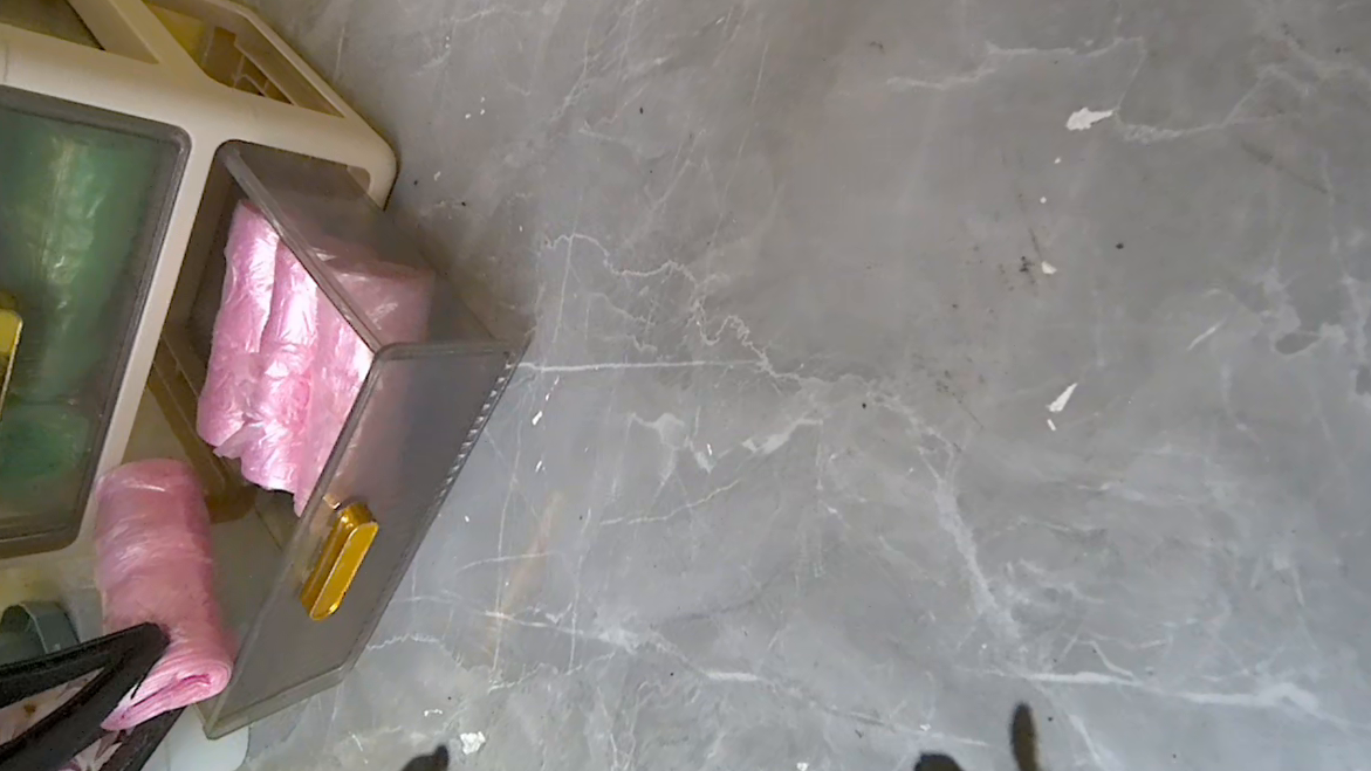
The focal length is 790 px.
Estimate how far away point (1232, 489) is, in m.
0.186
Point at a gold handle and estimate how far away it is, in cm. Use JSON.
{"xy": [354, 532], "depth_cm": 29.2}
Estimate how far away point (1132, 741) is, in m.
0.196
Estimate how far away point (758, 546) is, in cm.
25.6
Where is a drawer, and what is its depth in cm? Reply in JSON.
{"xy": [400, 366], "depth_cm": 26.2}
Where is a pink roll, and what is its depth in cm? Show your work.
Position in the image: (159, 576)
Opposite edges: (156, 460), (168, 711)
Apparent span = √((168 - 156)² + (711 - 460)²) = 251 px
Physical span ≈ 9.2 cm
Distance = focal length × physical span / apparent span = 790 × 9.2 / 251 = 29.0 cm
